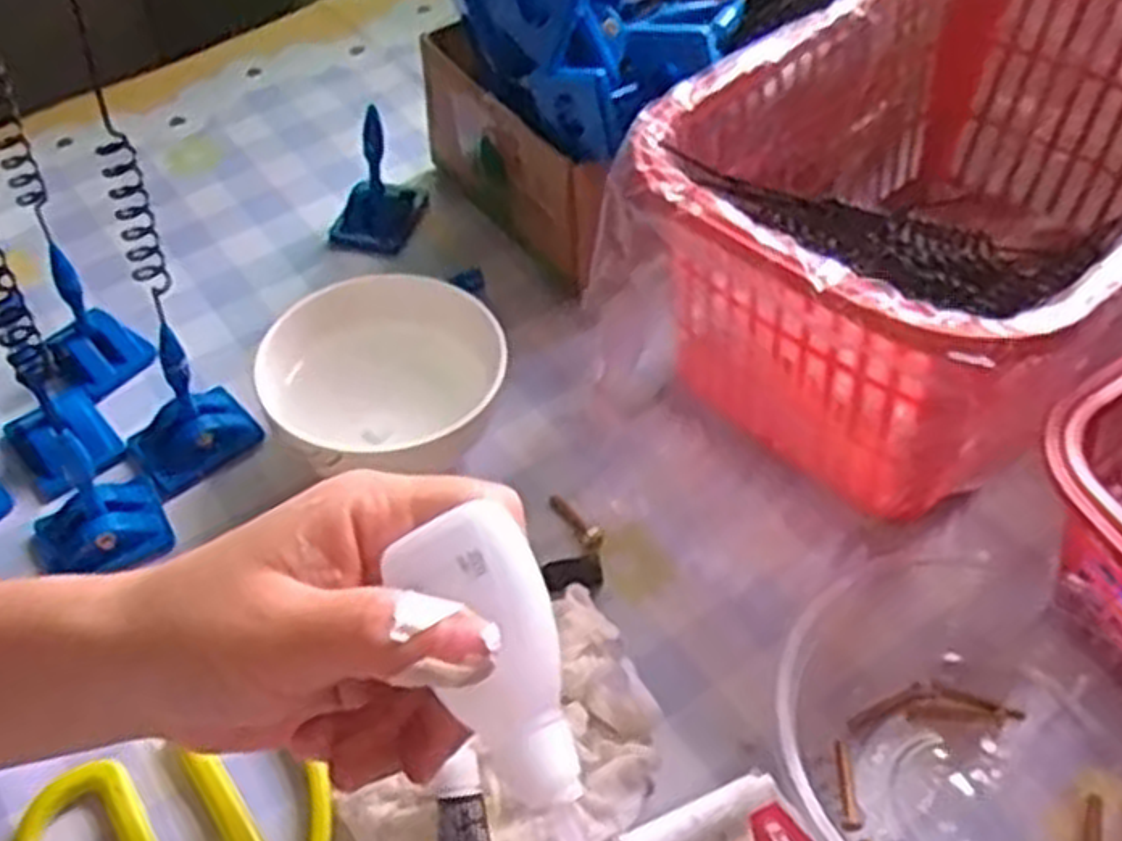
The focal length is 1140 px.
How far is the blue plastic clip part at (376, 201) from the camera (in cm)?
51.7
